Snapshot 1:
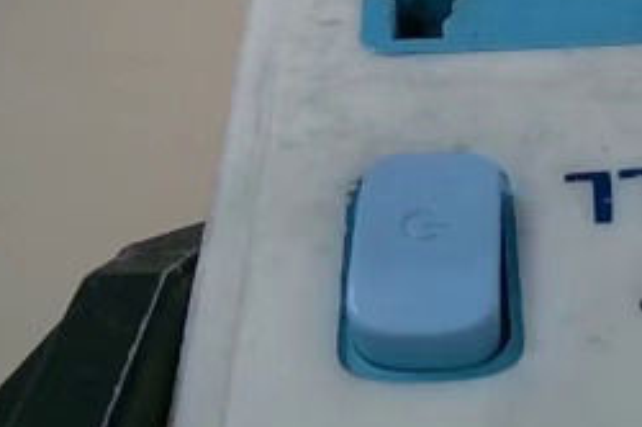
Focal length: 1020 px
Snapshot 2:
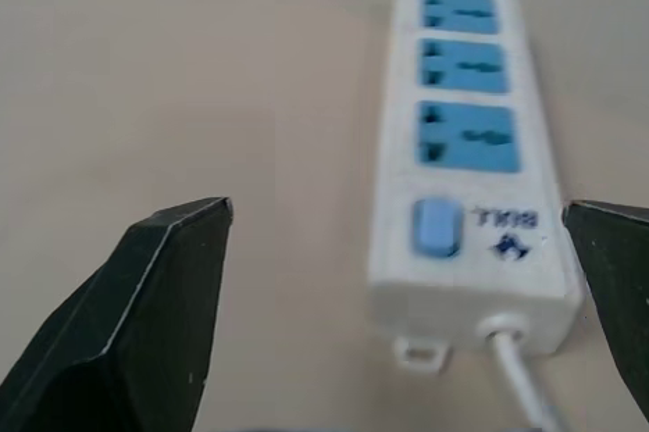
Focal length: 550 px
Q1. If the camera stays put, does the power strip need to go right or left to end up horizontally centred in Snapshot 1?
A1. Left

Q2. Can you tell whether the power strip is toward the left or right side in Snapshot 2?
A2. Right

